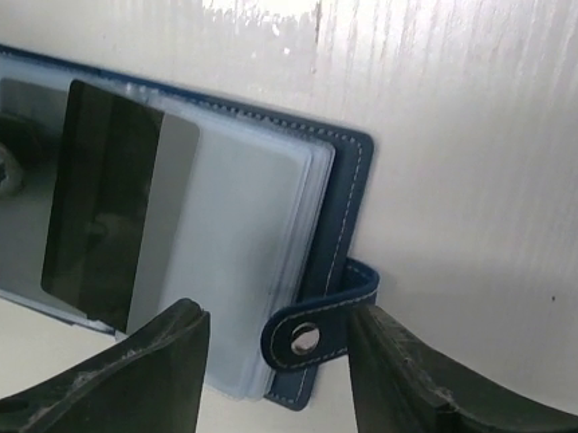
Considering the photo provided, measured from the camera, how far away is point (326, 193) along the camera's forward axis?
17.2 centimetres

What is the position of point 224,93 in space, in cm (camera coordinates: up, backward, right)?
(4.1, -17.9, -2.2)

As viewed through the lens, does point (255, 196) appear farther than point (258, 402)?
No

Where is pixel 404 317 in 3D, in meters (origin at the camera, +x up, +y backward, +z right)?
(-0.034, -0.176, 0.039)

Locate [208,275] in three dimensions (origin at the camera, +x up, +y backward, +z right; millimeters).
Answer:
(-21, -183, -28)

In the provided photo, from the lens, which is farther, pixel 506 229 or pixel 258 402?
pixel 258 402

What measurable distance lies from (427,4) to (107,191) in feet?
0.398

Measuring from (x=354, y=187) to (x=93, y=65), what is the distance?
105 millimetres

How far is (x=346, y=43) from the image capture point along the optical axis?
0.536 feet

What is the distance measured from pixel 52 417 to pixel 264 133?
0.117 m

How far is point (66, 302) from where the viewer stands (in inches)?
8.18

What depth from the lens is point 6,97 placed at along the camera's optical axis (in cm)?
20.2

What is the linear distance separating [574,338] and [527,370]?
1.8 cm

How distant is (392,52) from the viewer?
160 mm

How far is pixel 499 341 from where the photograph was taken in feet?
0.552

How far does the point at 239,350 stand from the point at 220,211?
2.02 inches

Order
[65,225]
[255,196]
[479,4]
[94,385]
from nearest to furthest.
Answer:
[94,385] → [479,4] → [255,196] → [65,225]

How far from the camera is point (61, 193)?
0.196 meters

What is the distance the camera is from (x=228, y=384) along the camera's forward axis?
0.632ft

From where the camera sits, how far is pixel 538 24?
14.7 cm

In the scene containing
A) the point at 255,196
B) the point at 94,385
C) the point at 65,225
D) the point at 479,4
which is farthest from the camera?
the point at 65,225

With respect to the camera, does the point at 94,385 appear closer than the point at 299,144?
Yes
